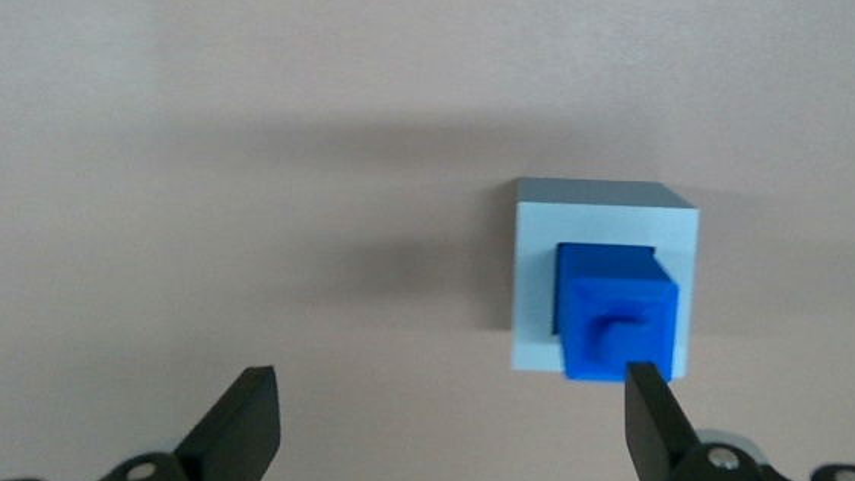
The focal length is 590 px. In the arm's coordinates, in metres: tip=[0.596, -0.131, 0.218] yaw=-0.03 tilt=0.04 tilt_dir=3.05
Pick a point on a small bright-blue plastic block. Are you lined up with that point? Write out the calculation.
Small bright-blue plastic block: at (616, 294)
Where the gripper would land: (494, 196)
Offset right in the image: about 0.057 m
Offset up in the image: about -0.017 m
Image right, in the arm's axes = (cos(yaw), sin(yaw)) = (cos(-0.03), sin(-0.03)) = (1.000, -0.030)
Image up, in the arm's axes = (-sin(yaw), cos(yaw)) = (0.030, 1.000)
Move = offset right * image right + offset up * image up = 0.057 * (1.000, -0.030) + (-0.017) * (0.030, 1.000) = (0.056, -0.019) m
Goal = tip + move = (0.596, -0.131) + (0.056, -0.019) = (0.652, -0.150) m
Length of the move = sqrt(0.056^2 + (-0.019)^2) = 0.059 m
Lined up (within 0.02 m)? 0.059 >= 0.02, so no
